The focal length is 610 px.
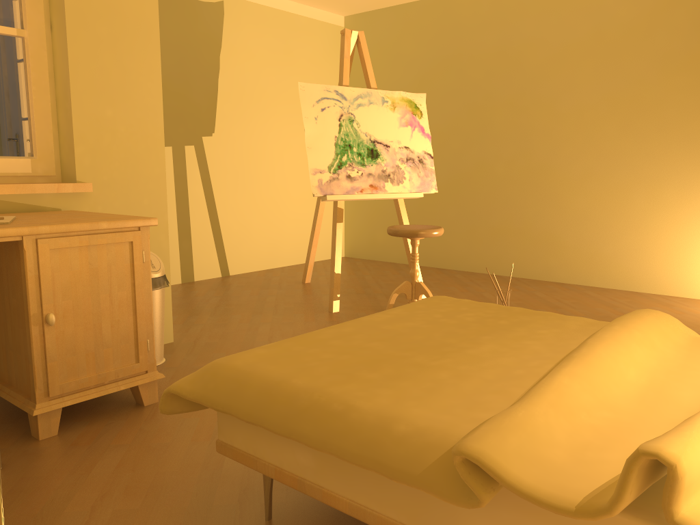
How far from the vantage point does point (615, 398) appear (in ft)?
4.06

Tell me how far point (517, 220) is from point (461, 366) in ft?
12.5

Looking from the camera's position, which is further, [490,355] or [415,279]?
[415,279]

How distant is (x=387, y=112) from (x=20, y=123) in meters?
2.30

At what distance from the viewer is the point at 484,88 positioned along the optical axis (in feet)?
16.8

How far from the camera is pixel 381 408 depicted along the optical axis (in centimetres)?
121

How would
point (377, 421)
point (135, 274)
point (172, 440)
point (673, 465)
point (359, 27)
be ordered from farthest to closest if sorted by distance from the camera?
1. point (359, 27)
2. point (135, 274)
3. point (172, 440)
4. point (377, 421)
5. point (673, 465)

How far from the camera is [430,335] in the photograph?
5.72 ft

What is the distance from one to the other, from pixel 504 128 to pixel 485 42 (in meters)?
0.74

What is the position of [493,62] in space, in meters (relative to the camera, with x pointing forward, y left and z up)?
(5.04, -1.19, 1.66)

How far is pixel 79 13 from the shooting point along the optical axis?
266cm

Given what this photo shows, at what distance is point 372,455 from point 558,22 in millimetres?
4444

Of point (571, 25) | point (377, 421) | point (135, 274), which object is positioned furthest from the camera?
point (571, 25)

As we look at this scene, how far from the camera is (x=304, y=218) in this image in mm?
5843

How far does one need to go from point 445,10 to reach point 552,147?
157 centimetres

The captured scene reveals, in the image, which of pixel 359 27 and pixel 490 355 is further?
pixel 359 27

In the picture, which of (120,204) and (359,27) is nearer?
(120,204)

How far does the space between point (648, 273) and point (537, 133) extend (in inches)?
54.1

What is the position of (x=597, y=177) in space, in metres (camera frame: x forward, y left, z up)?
(4.61, -1.88, 0.65)

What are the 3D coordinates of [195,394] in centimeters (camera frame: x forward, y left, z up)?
(147, 37, -32)

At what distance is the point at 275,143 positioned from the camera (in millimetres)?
5464

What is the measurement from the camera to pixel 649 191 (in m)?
4.38

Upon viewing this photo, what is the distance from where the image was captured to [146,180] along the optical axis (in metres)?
2.99
